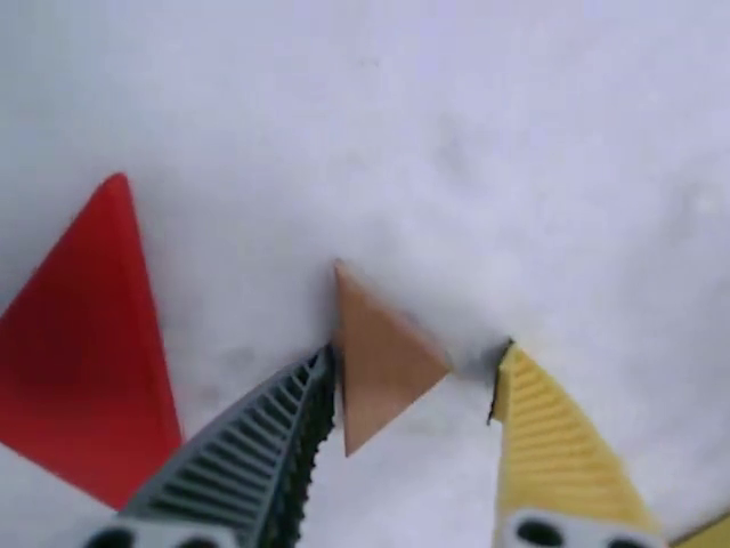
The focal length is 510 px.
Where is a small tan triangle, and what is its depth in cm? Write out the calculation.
Location: (381, 365)
Edges: (340, 358), (439, 348)
Span in the image = sqrt((439 - 340)^2 + (358 - 348)^2) = 100 px
Real span ≈ 2.2 cm
Depth = focal length * real span / span in the image = 510 * 2.2 / 100 = 11.2 cm
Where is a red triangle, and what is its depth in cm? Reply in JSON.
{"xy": [86, 365], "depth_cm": 10.7}
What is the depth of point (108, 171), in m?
0.102
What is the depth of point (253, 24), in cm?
9.2
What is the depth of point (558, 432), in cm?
9.5
